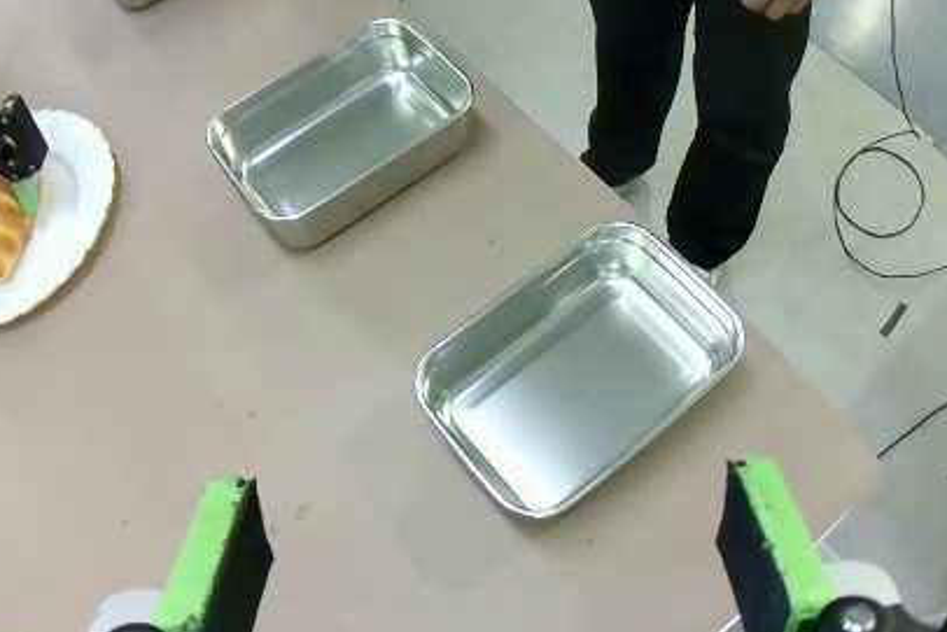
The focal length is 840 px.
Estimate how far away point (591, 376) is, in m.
0.55
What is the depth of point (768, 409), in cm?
52.2
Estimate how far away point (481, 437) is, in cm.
53.6
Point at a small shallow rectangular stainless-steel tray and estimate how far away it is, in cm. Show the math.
Position in the image: (341, 134)
Edges: (246, 194), (446, 61)
Apparent size = √((446 - 246)² + (194 - 61)²) = 240 px
Actual size ≈ 18.7 cm
Distance = focal length · actual size / apparent size = 840 · 18.7 / 240 = 65.5 cm
